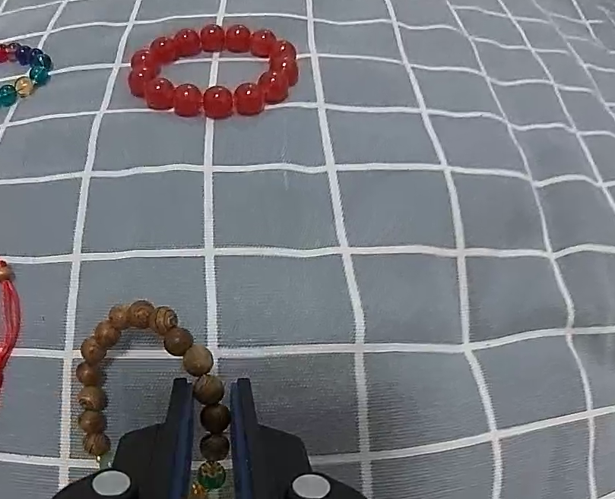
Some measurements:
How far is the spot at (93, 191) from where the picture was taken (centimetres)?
The camera is 17.0 cm from the spot at (93, 191).

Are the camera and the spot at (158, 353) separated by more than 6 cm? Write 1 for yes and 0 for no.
1

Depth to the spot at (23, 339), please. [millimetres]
I'd say 138 mm.

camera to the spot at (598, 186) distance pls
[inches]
The camera is 8.1 in from the spot at (598, 186).

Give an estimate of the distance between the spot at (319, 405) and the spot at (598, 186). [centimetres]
~17.9 cm

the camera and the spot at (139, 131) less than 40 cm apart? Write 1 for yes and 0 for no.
1

